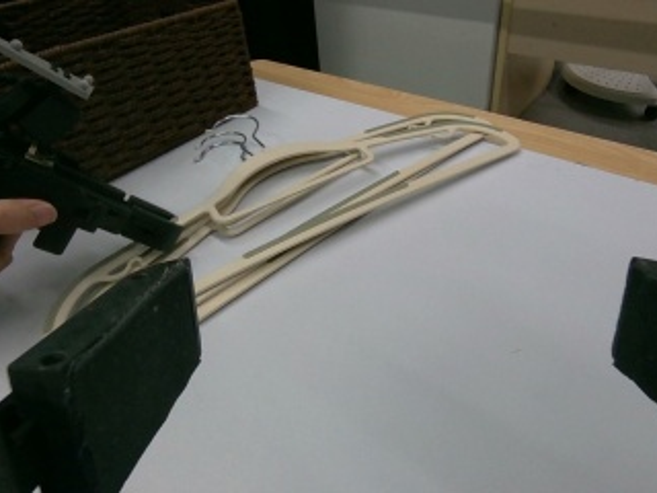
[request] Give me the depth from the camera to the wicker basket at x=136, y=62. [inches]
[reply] Approximately 17.0 in.
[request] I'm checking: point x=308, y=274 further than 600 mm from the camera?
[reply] No
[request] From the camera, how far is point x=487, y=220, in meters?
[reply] Somewhere near 0.347 m.
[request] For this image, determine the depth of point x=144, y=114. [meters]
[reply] Around 0.456 m.
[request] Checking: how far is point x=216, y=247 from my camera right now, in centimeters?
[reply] I'd say 36.1 cm.
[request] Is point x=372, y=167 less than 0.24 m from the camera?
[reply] No
